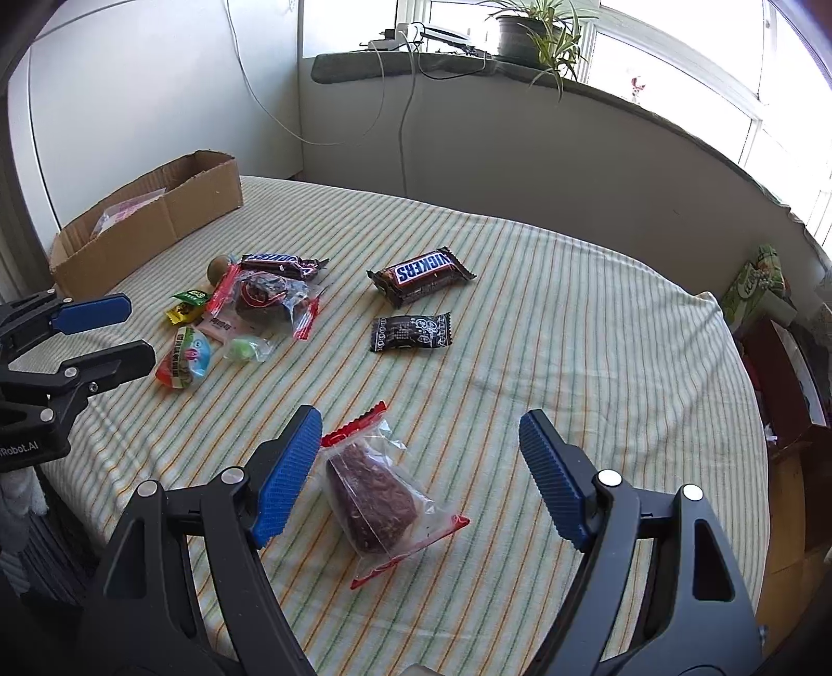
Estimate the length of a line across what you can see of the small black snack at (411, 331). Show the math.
True span ≈ 5.1 cm
Edge pixels: (371, 335), (450, 329)
Apparent span = √((450 − 371)² + (335 − 329)²) = 79 px
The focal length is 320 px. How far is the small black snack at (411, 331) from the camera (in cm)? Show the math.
Depth = focal length × true span / apparent span = 320 × 5.1 / 79 = 20.7 cm
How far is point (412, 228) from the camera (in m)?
0.303
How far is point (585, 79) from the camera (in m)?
0.860
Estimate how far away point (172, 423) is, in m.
0.145
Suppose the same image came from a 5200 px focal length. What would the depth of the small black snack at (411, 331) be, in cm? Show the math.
Depth = focal length × true span / apparent span = 5200 × 5.1 / 79 = 335.7 cm
